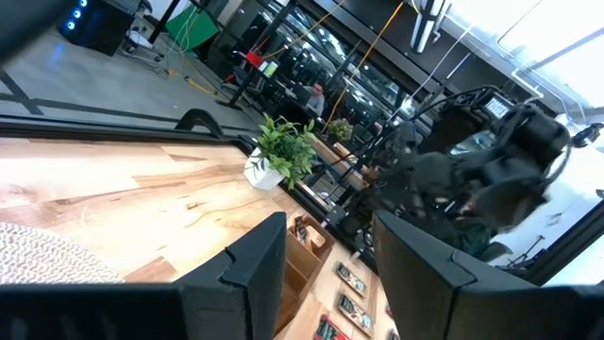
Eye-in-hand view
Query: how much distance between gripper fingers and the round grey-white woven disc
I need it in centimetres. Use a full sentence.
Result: The Euclidean distance from the gripper fingertips to the round grey-white woven disc is 25.2 cm.
